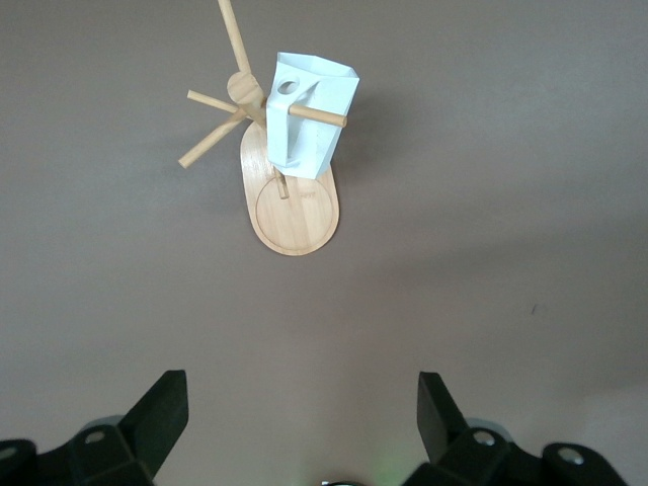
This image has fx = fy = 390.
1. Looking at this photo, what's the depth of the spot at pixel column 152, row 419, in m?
0.121 meters
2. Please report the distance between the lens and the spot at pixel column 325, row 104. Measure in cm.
34.9 centimeters
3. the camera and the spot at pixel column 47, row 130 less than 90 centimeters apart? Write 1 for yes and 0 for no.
1
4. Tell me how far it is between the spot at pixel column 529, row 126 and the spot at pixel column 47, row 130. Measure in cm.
73.6 centimeters
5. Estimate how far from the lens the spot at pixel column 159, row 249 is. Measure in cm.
62.2 centimeters
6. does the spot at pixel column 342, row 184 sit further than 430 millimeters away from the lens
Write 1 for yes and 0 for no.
1
